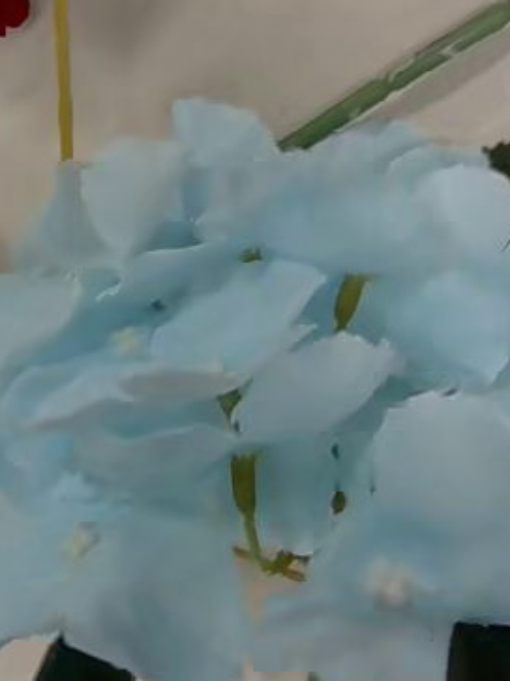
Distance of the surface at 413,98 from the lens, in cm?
17.5
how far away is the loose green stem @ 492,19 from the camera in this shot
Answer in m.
0.165
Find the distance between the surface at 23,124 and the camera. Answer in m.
0.213
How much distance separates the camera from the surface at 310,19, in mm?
180
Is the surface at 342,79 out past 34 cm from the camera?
no
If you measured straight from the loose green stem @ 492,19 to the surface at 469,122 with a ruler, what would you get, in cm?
2.4
